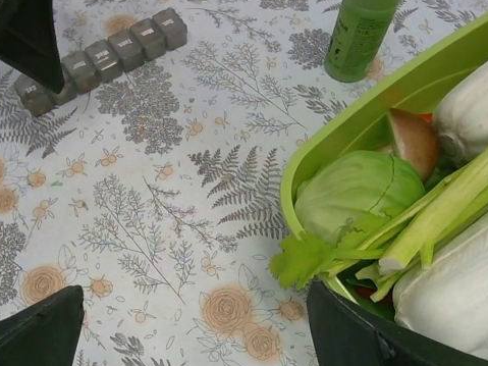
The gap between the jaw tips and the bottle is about 344 millimetres.
